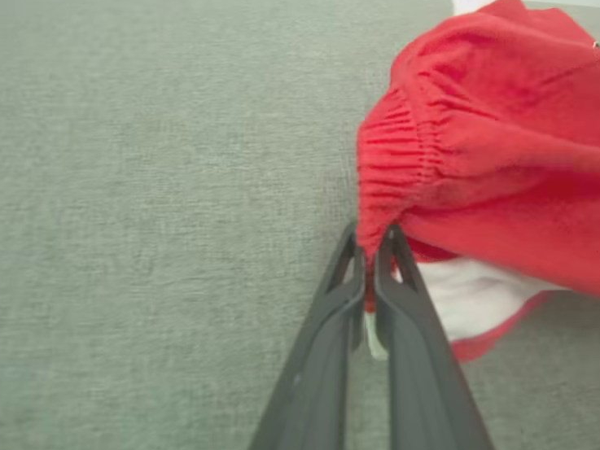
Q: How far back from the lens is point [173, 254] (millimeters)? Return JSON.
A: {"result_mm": 164}
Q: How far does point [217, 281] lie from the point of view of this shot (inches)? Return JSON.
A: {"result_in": 6.2}
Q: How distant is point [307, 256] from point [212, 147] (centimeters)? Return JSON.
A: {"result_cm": 7.5}
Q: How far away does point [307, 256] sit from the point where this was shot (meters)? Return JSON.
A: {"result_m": 0.162}
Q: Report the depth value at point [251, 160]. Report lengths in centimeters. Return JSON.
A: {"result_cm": 19.2}
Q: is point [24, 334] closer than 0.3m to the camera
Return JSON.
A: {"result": true}
